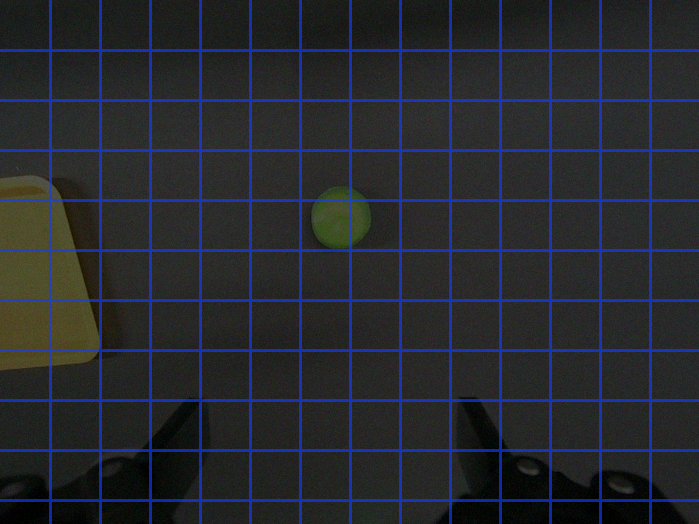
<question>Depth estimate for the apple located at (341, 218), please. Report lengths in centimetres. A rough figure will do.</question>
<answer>about 48 cm</answer>
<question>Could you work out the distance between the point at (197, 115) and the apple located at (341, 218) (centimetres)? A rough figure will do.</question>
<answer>about 24 cm</answer>
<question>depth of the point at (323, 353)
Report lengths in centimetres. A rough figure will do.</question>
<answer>about 61 cm</answer>
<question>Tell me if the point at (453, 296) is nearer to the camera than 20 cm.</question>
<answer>no</answer>
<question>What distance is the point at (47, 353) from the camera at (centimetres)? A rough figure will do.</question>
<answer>about 61 cm</answer>
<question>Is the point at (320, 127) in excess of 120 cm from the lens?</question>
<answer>no</answer>
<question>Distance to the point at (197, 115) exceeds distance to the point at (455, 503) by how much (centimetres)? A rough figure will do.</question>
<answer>about 45 cm</answer>
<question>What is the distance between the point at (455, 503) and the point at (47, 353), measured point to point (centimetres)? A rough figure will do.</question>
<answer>about 71 cm</answer>
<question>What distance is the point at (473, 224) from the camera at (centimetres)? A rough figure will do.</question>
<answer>about 55 cm</answer>
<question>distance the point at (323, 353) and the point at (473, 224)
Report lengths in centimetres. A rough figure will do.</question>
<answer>about 27 cm</answer>
